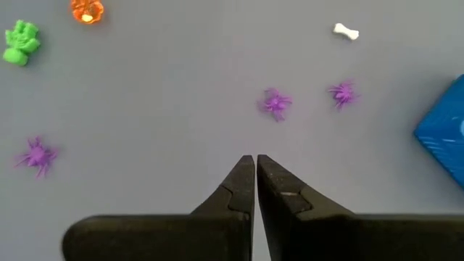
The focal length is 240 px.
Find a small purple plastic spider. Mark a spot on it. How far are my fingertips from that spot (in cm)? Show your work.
Where the fingertips would meet: at (254, 170), depth ~ 10.9 cm
Small purple plastic spider: at (345, 96), depth ~ 23.4 cm
Forward = object depth - fingertip depth = 23.4 - 10.9 = 12.5 cm
Right of the fingertips ~ 10.3 cm
Down from the fingertips ~ -5.2 cm
Distance = sqrt(forward**2 + right**2 + down**2) = sqrt(12.5**2 + 10.3**2 + (-5.2)**2) = 17.0 cm
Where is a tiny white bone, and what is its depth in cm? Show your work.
Location: (341, 29)
Edges: (335, 26), (357, 36)
Size in the image = sqrt((357 - 335)**2 + (36 - 26)**2) = 24 px
Physical size ~ 2.5 cm
Distance from the camera = focal length * physical size / size in the image = 240 * 2.5 / 24 = 25.0 cm
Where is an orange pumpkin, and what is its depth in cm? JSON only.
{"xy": [88, 15], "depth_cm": 19.4}
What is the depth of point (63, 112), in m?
0.19
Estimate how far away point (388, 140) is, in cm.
24.0
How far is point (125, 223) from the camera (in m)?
0.04
